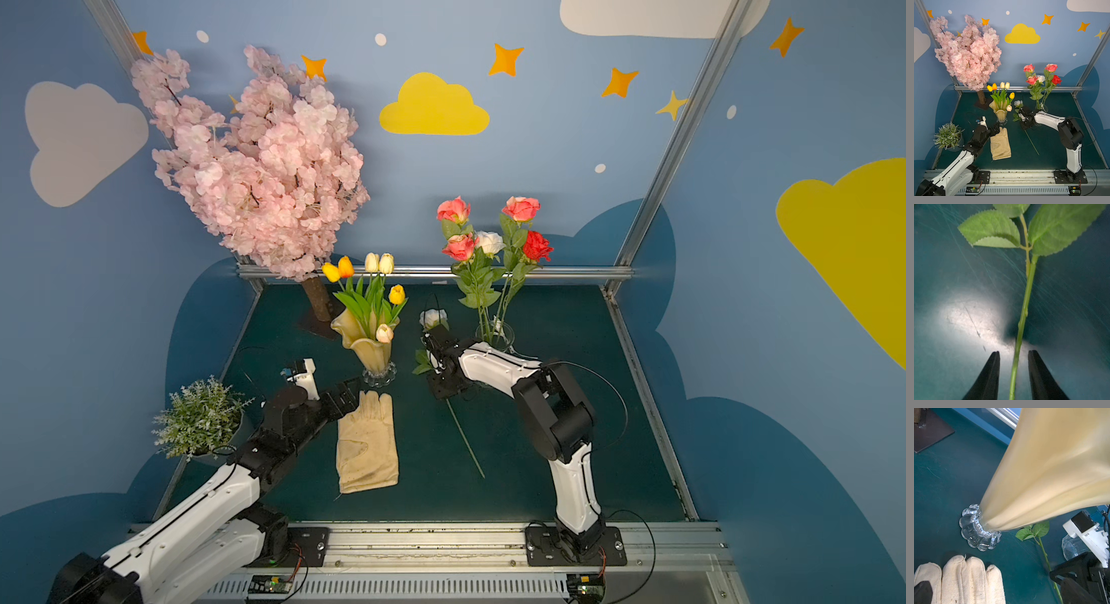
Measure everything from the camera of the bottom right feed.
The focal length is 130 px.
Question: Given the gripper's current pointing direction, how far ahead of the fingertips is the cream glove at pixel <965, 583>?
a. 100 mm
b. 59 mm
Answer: b

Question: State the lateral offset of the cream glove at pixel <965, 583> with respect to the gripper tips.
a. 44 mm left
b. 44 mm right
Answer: a

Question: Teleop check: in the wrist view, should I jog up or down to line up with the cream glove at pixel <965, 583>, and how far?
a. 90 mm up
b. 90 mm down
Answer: b

